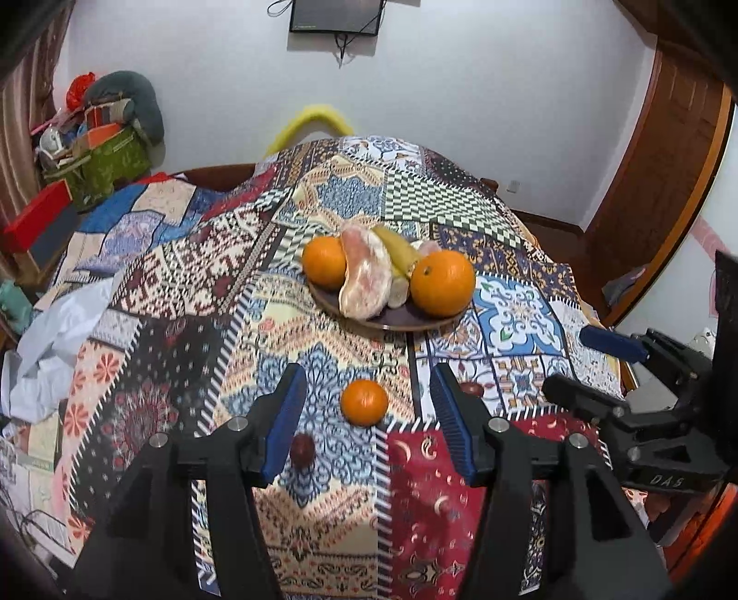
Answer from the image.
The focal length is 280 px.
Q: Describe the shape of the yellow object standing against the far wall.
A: A curved arch
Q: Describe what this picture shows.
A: Black gripper jaws with blue pads reach over a patterned patchwork cloth holding a plate of fruit, with more fruit lying loose nearby, in a room with pale walls.
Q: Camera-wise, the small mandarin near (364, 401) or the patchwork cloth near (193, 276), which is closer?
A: The small mandarin.
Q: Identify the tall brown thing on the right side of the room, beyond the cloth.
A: It is a wooden door.
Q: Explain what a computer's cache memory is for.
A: It keeps frequently used data close to the processor so that it can be reached quickly.
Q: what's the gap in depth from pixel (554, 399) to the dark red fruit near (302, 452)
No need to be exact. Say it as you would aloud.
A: Six centimetres.
